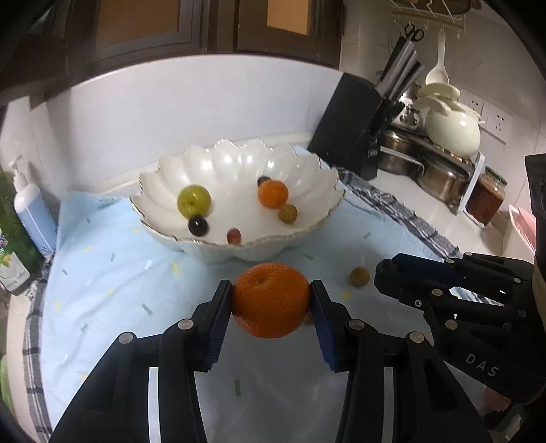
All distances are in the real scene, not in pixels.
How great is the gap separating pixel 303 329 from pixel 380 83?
404 millimetres

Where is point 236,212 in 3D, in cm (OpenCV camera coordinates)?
(-4.9, -2.8, 30.4)

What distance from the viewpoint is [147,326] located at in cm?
16.6

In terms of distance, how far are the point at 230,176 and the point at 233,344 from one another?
288mm

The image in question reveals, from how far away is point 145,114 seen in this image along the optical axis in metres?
0.265

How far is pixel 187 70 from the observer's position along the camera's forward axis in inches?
10.10

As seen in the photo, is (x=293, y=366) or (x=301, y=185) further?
(x=301, y=185)

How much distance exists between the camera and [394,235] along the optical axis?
0.896 ft

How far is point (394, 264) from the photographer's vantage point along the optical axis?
0.436ft

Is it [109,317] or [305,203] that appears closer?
[109,317]

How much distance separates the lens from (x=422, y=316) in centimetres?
18.2

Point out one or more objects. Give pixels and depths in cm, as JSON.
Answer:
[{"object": "green fruit", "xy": [194, 201], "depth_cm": 25.9}, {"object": "scalloped white bowl", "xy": [191, 170], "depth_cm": 33.9}]

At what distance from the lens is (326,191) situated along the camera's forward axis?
0.912 feet

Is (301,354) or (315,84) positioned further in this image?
(315,84)

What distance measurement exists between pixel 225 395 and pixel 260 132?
0.460 metres

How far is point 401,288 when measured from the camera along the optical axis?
0.108 m

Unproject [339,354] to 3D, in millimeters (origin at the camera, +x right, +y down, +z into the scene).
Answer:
(26, 46, 65)

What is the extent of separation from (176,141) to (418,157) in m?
0.577
